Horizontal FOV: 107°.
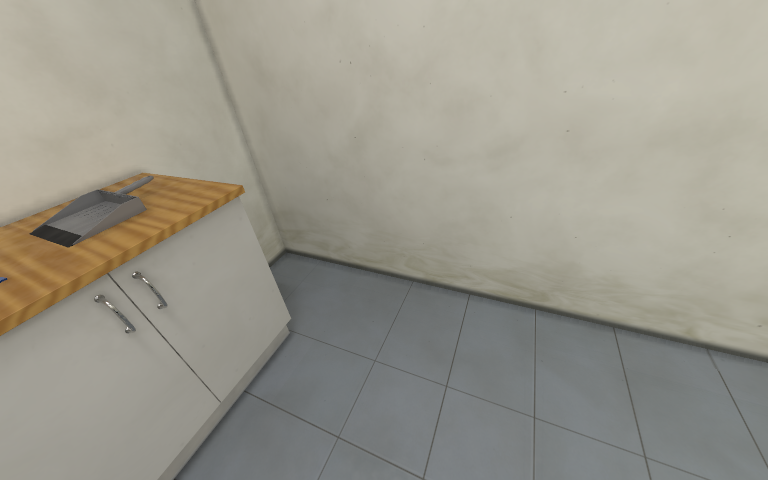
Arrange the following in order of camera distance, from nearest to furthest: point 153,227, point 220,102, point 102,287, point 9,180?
point 102,287, point 153,227, point 9,180, point 220,102

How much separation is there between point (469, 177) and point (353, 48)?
0.735 meters

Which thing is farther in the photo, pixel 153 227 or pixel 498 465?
pixel 498 465

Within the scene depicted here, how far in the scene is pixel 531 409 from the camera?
116.6cm

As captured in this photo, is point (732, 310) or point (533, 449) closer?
point (533, 449)

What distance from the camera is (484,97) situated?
1.092m

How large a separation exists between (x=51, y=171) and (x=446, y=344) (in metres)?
1.745

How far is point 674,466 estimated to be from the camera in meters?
0.982

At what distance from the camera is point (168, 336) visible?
91.1cm

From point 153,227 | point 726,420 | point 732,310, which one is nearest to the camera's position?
point 153,227

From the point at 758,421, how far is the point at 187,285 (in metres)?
2.126

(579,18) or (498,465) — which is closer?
(579,18)

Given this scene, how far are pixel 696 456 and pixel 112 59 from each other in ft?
8.584

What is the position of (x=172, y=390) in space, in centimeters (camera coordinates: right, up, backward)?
(-71.0, -50.5, -95.3)

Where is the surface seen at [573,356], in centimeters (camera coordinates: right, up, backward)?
(88.9, -54.6, -133.2)

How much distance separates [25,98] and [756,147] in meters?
2.338

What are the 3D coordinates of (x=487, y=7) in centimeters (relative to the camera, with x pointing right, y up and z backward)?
(34.3, 77.1, -94.2)

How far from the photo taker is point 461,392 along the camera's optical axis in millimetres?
1245

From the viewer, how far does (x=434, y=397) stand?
1238 mm

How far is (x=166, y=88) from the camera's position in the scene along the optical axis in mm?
1296

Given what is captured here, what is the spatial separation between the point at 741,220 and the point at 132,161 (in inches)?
92.96

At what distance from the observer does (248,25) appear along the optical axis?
130.3cm

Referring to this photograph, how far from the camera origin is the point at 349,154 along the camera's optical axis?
1479mm
